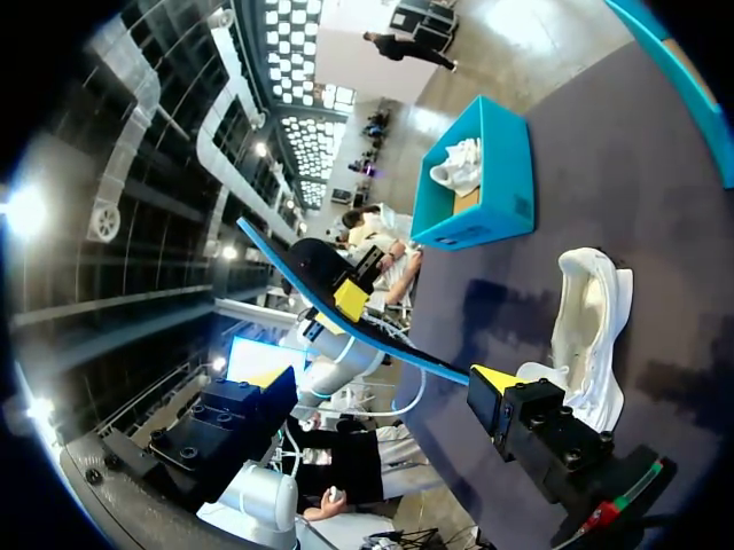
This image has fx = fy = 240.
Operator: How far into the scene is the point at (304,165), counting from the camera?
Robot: 7.27m
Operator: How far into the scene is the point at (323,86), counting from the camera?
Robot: 4.92m
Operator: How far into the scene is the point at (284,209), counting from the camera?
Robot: 7.51m
